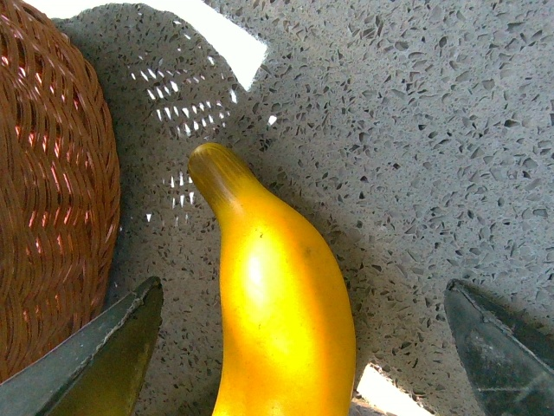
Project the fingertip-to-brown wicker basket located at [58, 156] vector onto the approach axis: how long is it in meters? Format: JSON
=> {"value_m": 0.034}
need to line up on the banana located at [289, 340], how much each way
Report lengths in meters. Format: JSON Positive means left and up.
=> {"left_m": 0.005, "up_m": -0.002}
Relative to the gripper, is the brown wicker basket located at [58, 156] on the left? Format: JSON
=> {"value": true}
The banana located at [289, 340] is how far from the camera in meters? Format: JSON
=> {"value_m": 0.087}
